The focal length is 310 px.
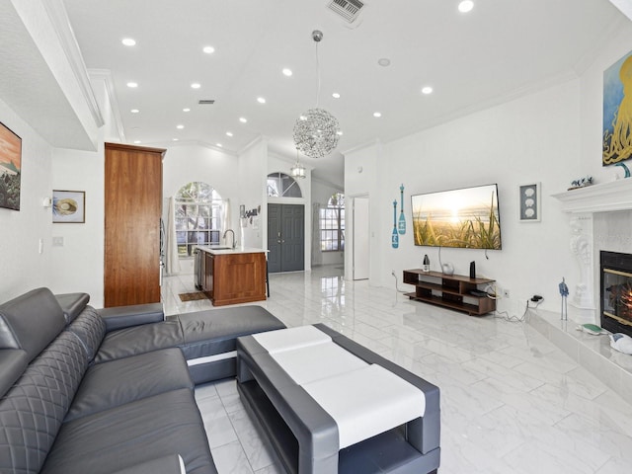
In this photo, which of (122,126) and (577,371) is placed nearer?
(577,371)

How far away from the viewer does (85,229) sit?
394 cm

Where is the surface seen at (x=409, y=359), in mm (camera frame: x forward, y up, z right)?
(3006, -1191, 904)

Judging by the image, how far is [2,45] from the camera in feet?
5.17

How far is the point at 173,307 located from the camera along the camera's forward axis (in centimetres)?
523

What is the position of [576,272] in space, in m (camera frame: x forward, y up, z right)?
(3.72, -0.42, 3.12)

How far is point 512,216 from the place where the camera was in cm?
444

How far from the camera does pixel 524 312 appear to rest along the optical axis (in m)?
4.23

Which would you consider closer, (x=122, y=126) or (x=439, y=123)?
(x=439, y=123)

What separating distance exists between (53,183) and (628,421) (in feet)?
18.9

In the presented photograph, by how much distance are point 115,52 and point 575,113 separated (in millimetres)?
5702

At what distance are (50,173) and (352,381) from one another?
406 cm

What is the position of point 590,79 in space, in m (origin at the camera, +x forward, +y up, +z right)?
(3.46, 1.76, 3.05)

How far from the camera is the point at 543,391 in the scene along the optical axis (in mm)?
2410

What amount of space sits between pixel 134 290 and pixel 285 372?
3379 millimetres

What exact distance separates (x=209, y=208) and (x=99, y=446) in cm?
881

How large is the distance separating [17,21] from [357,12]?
2604 millimetres

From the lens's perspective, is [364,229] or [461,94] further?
[364,229]

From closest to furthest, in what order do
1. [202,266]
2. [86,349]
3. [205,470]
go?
1. [205,470]
2. [86,349]
3. [202,266]

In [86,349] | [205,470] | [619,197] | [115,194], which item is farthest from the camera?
[115,194]

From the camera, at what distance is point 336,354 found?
2055mm

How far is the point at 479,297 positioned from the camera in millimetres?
4445

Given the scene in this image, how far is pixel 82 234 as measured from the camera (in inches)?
155
